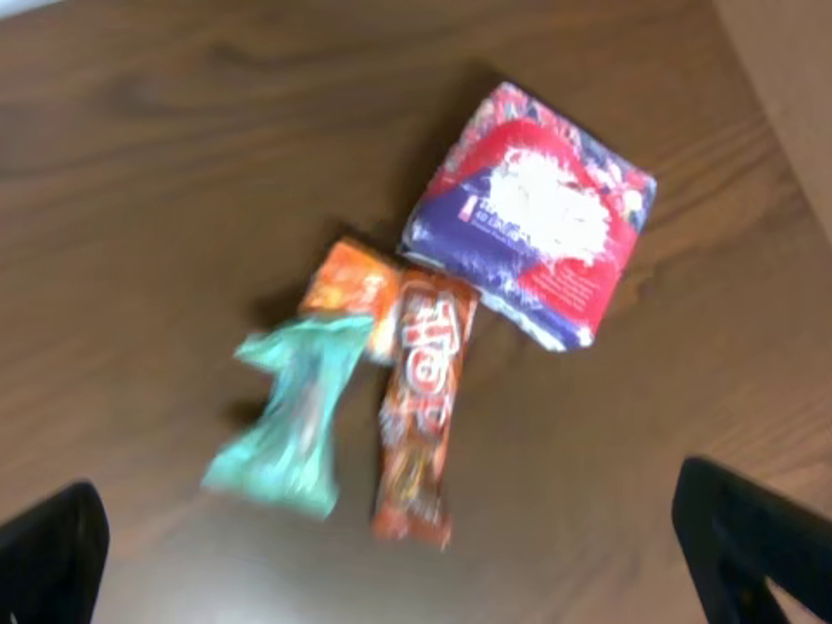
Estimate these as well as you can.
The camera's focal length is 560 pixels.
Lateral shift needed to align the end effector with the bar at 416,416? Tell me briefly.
It comes to 2.5 cm to the right.
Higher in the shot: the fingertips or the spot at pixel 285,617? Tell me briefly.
In the shot, the fingertips appear higher than the spot at pixel 285,617.
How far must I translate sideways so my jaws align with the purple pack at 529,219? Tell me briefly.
My estimate is 9.3 cm to the right.
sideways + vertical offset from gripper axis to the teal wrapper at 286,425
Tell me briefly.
It's 5.3 cm to the left and 12.8 cm down.
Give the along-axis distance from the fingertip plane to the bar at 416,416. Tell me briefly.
Roughly 22.3 cm ahead of the tips.
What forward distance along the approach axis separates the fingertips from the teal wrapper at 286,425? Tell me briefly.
Looks like 20.0 cm.
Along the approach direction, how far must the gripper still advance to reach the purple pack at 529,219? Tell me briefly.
Approx. 26.5 cm.
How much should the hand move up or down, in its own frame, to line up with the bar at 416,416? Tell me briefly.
The gripper should go 13.7 cm down.
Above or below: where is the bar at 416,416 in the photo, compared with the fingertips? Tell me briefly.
The bar at 416,416 appears above the fingertips in the photo.
